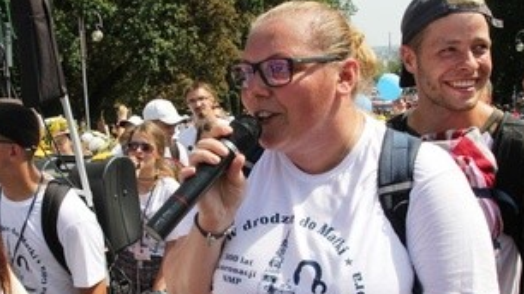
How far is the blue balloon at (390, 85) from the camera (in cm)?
764.5
